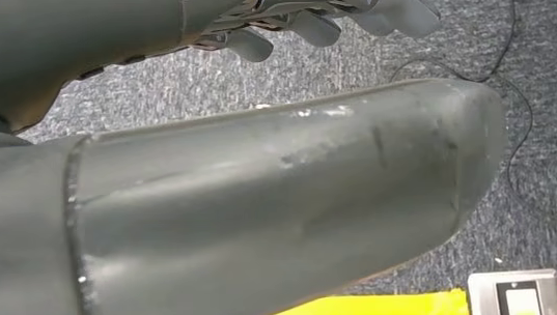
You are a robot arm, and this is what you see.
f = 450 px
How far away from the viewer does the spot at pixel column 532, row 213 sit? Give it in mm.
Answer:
The image puts the spot at pixel column 532, row 213 at a depth of 593 millimetres.
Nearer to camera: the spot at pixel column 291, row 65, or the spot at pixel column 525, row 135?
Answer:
In this photo, of the spot at pixel column 291, row 65 and the spot at pixel column 525, row 135, the one closer to the camera is the spot at pixel column 525, row 135.
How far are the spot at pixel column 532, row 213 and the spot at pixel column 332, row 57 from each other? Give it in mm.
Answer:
The direct distance between the spot at pixel column 532, row 213 and the spot at pixel column 332, row 57 works out to 399 millimetres.
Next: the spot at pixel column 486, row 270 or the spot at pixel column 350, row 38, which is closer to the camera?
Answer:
Between the spot at pixel column 486, row 270 and the spot at pixel column 350, row 38, the lens is nearest to the spot at pixel column 486, row 270.
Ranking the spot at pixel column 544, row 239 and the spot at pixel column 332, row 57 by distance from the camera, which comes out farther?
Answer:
When the spot at pixel column 544, row 239 and the spot at pixel column 332, row 57 are compared by camera distance, the farther is the spot at pixel column 332, row 57.
